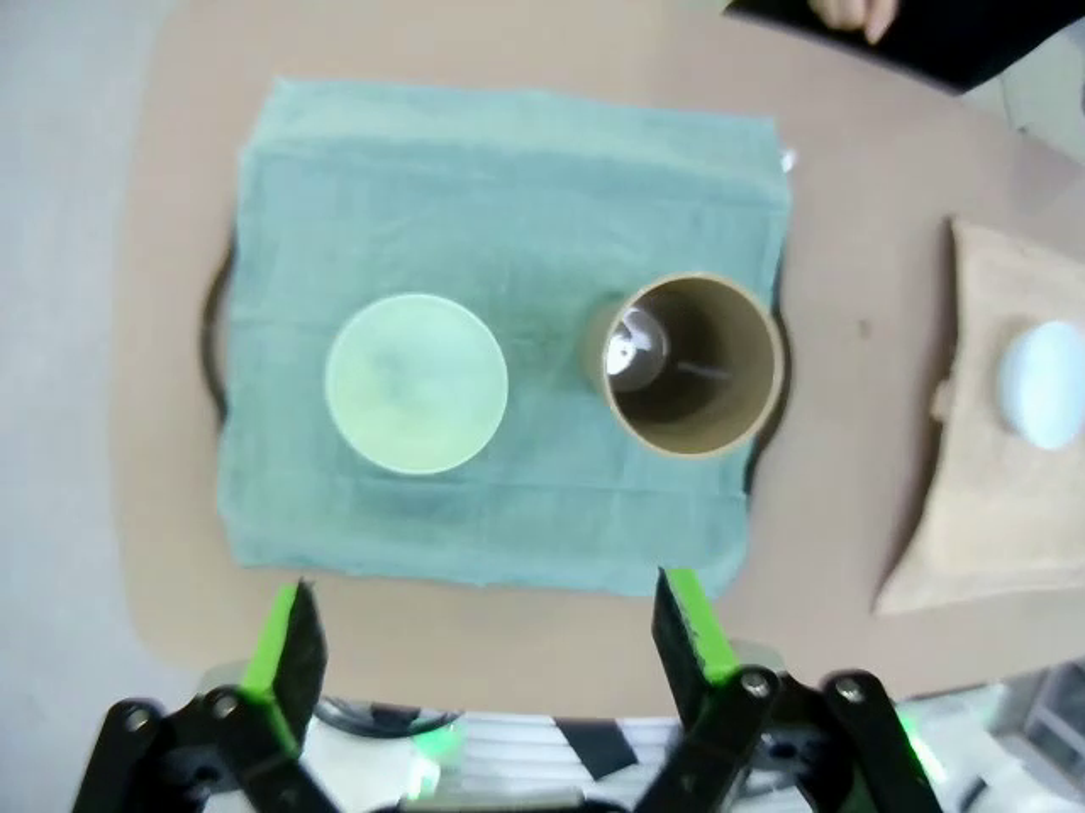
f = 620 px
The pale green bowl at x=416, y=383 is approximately 4.6 in in width.
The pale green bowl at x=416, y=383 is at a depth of 15.6 in.
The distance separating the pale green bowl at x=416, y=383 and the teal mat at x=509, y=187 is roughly 5.8 in.
